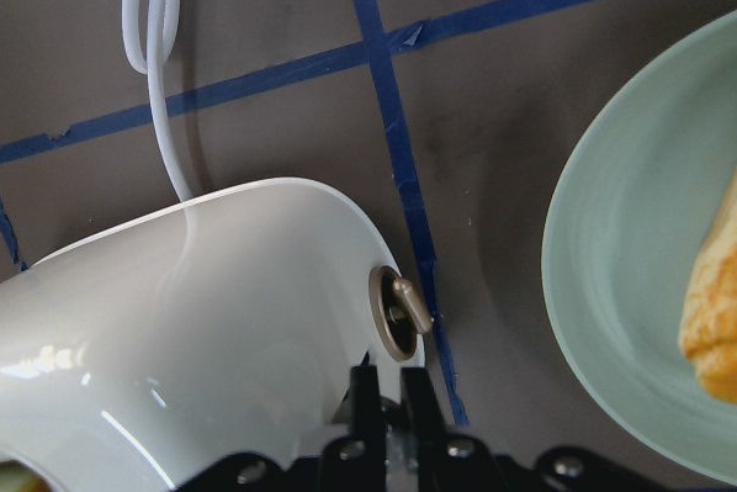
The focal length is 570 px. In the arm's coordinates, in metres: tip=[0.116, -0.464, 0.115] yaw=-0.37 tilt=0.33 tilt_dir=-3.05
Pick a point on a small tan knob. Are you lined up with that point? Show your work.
Small tan knob: at (394, 313)
Going straight down, the gripper lands at: (443, 263)
Offset right in the image ≈ -0.013 m
Offset up in the image ≈ -0.005 m
Image right, in the arm's axes = (cos(yaw), sin(yaw)) = (cos(-0.37), sin(-0.37)) = (0.932, -0.362)
Image up, in the arm's axes = (-sin(yaw), cos(yaw)) = (0.362, 0.932)
Move = offset right * image right + offset up * image up = -0.013 * (0.932, -0.362) + (-0.005) * (0.362, 0.932) = (-0.014, 0.000) m
New position = tip + move = (0.116, -0.464) + (-0.014, 0.000) = (0.102, -0.464) m
Distance to move = sqrt((-0.014)^2 + 0.000^2) = 0.014 m
Lined up (within 0.02 m)? 0.014 < 0.02, so yes
